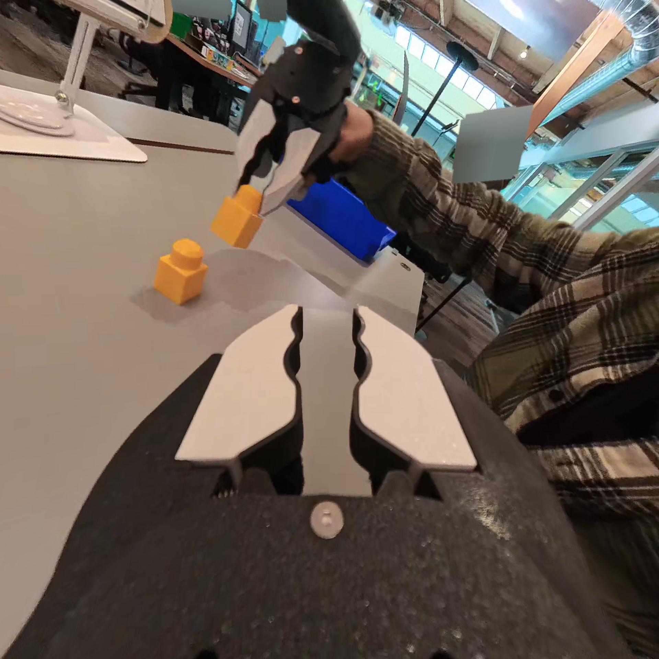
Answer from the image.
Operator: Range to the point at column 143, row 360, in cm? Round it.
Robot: 22
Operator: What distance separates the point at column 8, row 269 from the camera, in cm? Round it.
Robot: 22
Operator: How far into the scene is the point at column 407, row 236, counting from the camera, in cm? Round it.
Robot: 215
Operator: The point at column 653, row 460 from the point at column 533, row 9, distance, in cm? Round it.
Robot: 471
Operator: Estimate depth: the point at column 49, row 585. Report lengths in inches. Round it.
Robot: 2
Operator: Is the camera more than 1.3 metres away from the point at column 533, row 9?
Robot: yes
